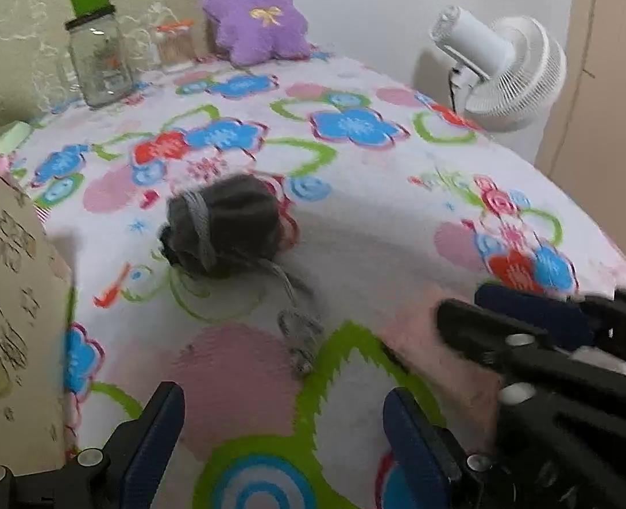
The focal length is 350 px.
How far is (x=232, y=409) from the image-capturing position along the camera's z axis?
12.5 cm

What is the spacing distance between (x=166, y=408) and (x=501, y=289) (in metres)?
0.14

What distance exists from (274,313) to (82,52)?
0.44 meters

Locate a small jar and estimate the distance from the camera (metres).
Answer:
(176,45), 0.436 metres

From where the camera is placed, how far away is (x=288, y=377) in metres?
0.14

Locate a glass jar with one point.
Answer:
(101, 56)

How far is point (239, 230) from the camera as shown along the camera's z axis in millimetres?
155

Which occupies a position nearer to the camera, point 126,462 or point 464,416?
point 126,462

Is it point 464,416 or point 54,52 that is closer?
point 464,416

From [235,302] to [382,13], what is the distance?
72.1cm

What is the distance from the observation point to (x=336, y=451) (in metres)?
0.11

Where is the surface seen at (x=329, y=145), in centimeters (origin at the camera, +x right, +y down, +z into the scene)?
(1.4, -8.5, 26.6)

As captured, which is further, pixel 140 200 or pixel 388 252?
pixel 140 200

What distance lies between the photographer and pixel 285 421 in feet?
0.40

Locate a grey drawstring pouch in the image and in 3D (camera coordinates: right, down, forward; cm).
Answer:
(228, 225), at (-3.7, -1.3, 15.3)

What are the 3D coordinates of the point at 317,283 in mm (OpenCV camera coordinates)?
(2, 14, 170)

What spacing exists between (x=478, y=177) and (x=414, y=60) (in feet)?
2.08

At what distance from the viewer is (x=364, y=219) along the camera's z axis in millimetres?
202

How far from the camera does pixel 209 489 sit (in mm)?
102

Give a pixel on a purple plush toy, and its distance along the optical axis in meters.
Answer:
(255,12), 0.415 meters

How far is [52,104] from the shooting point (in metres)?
0.45
